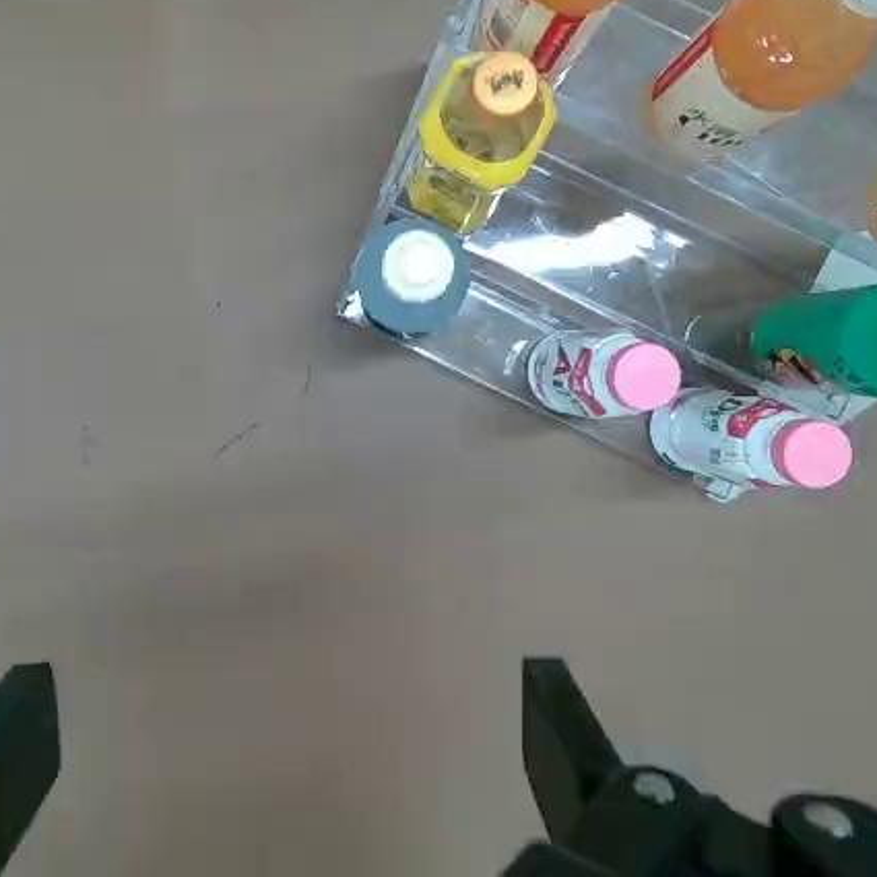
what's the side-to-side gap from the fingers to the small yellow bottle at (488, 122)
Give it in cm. From here, 7.4 cm to the right.
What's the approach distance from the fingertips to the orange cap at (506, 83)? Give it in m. About 0.212 m along the axis.
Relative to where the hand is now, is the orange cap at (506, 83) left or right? The orange cap at (506, 83)? right.
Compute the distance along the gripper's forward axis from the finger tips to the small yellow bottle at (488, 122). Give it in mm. That'd be 223 mm.
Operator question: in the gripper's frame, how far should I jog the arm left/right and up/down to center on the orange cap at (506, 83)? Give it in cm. You'd move 8.0 cm to the right and 16.3 cm up.
